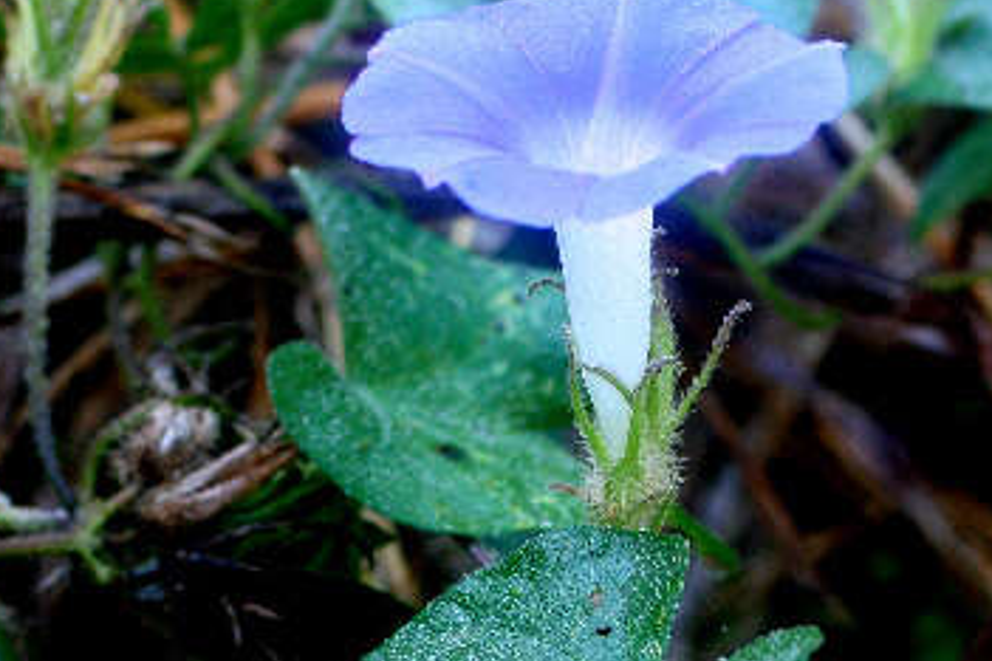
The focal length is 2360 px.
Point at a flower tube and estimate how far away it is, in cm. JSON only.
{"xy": [592, 134], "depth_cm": 17.8}
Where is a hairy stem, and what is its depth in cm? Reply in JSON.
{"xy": [40, 317], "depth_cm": 19.9}
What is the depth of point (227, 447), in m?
0.201
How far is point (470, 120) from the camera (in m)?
0.166
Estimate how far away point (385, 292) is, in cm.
21.0
